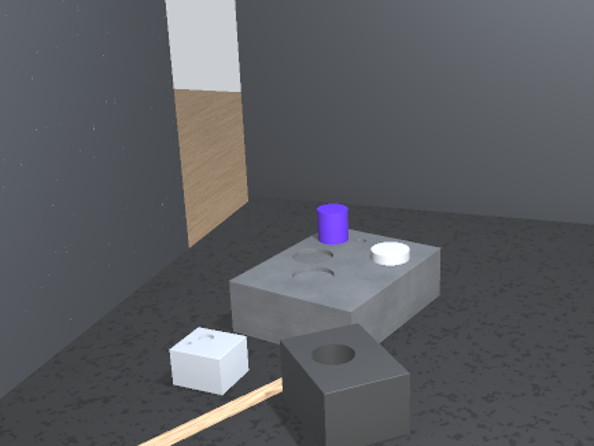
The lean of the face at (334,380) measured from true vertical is 90°.
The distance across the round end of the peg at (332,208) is 4 centimeters.
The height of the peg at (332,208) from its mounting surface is 4 centimeters.
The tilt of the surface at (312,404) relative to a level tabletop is 90°.
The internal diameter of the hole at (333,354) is 4 centimeters.
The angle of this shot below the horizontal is 20°.
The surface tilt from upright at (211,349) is 88°.
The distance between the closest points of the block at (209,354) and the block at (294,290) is 7 centimeters.
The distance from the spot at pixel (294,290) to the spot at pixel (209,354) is 14 centimeters.
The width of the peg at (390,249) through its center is 5 centimeters.
